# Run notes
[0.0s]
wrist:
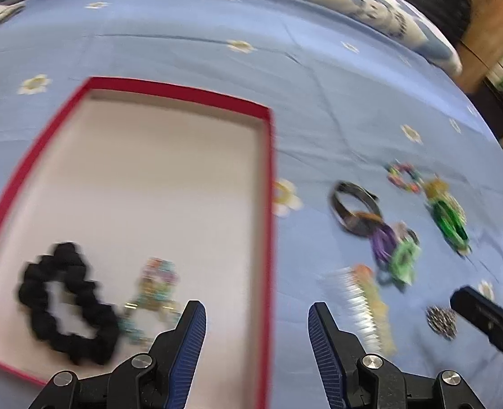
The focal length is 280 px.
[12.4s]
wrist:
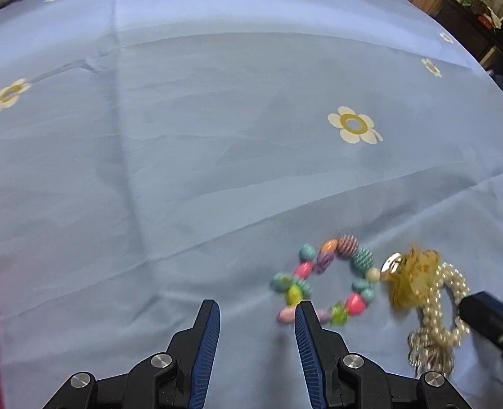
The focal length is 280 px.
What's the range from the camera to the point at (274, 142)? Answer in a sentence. Along the camera's viewing axis, the point at (274, 142) is 0.196m out.
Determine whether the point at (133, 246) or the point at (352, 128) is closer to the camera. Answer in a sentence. Between the point at (133, 246) and the point at (352, 128), the lens is nearest to the point at (133, 246).
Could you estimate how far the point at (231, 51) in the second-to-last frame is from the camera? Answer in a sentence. The distance between the lens and the point at (231, 51) in the second-to-last frame is 0.394m.
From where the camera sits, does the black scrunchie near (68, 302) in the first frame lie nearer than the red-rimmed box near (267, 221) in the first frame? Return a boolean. true
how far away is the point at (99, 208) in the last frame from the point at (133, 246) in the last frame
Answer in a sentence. The real-world distance between the point at (133, 246) in the last frame and the point at (99, 208) in the last frame is approximately 0.034m.
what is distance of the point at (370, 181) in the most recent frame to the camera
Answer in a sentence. Measured from the camera, the point at (370, 181) in the most recent frame is 0.197m away.
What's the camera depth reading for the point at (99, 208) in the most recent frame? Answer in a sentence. The depth at the point at (99, 208) in the most recent frame is 0.148m.
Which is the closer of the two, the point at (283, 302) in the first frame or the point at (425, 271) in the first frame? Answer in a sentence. Between the point at (283, 302) in the first frame and the point at (425, 271) in the first frame, the one more in the foreground is the point at (283, 302) in the first frame.
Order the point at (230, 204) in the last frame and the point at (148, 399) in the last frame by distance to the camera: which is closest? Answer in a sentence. Between the point at (230, 204) in the last frame and the point at (148, 399) in the last frame, the one that comes first in depth is the point at (148, 399) in the last frame.
